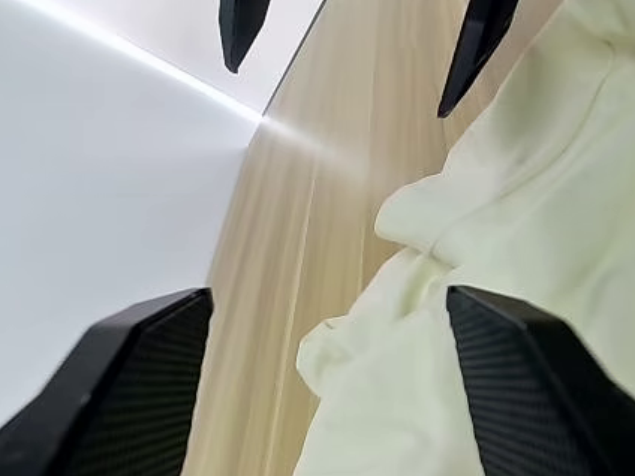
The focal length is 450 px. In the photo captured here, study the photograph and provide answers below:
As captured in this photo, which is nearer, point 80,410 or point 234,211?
point 80,410

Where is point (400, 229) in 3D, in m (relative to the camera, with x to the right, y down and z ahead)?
(0.051, -0.005, 0.275)

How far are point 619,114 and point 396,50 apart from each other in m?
0.294

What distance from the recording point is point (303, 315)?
15.44 inches

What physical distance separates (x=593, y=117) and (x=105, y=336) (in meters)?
0.222

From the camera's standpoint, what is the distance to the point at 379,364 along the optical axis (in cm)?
23.9

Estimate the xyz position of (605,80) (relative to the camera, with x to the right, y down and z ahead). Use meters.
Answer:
(0.132, -0.072, 0.210)

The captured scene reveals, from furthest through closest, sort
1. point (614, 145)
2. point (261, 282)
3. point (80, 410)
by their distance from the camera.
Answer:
point (261, 282)
point (614, 145)
point (80, 410)

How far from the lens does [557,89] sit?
8.95 inches

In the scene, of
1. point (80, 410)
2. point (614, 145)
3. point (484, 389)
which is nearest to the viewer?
point (80, 410)

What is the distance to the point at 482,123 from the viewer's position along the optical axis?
257mm

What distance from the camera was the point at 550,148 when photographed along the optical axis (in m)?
0.221

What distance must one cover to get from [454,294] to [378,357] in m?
0.152

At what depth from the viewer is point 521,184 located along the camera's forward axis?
0.224 m

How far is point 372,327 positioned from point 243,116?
32.49 inches

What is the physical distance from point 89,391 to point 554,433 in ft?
0.206

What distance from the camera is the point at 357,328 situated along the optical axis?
0.276m

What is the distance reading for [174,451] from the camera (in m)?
0.082

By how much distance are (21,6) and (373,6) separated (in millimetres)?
687

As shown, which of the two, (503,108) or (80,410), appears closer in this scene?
(80,410)

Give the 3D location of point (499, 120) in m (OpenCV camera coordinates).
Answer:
(0.099, -0.064, 0.248)

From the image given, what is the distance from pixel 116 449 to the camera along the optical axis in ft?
0.203
